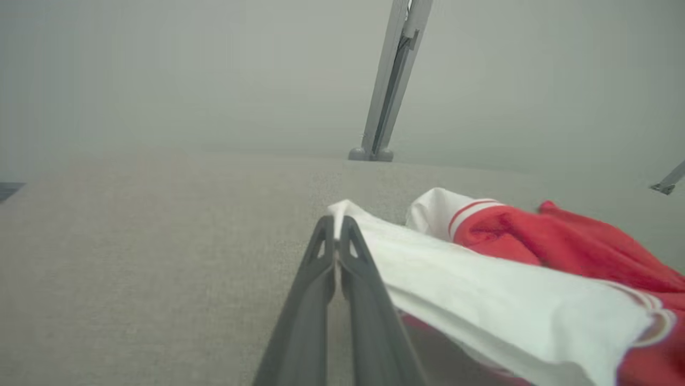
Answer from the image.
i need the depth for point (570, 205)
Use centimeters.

Around 36.3 centimeters.

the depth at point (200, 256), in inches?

Around 8.7 inches.

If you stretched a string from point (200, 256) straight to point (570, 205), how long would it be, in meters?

Around 0.468 meters.

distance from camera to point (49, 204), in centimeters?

Around 25.0 centimeters.

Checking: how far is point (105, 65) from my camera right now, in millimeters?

Around 490 millimeters.

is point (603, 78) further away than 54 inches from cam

Nope.

